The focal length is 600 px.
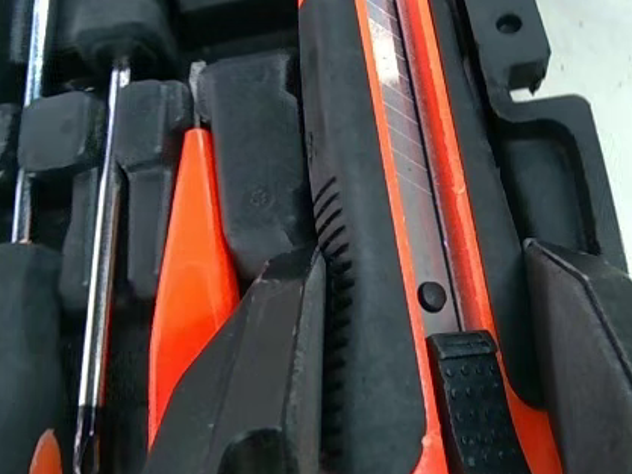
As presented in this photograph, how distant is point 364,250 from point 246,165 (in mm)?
36

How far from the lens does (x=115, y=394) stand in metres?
0.11

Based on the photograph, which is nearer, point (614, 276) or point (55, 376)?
point (614, 276)

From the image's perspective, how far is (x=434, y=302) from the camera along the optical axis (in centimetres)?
9.4

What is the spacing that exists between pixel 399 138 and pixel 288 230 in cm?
2.6

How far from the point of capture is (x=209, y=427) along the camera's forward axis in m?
0.06

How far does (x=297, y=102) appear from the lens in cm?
11.8

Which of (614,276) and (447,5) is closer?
(614,276)

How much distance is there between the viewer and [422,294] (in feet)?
0.31

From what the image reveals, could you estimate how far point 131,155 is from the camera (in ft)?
0.40

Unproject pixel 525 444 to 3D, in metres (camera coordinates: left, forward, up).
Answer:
(-0.030, 0.083, -0.030)

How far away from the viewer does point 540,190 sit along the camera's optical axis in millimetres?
110

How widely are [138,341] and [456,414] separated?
0.203 ft

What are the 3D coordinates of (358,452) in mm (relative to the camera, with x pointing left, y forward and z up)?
(-6, 80, -29)

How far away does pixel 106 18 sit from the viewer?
0.13 meters

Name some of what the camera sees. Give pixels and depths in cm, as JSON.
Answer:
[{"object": "orange-black utility knife", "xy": [394, 247], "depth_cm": 9.1}, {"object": "slim orange tester screwdriver", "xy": [193, 277], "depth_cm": 10.8}]

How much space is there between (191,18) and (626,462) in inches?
4.75
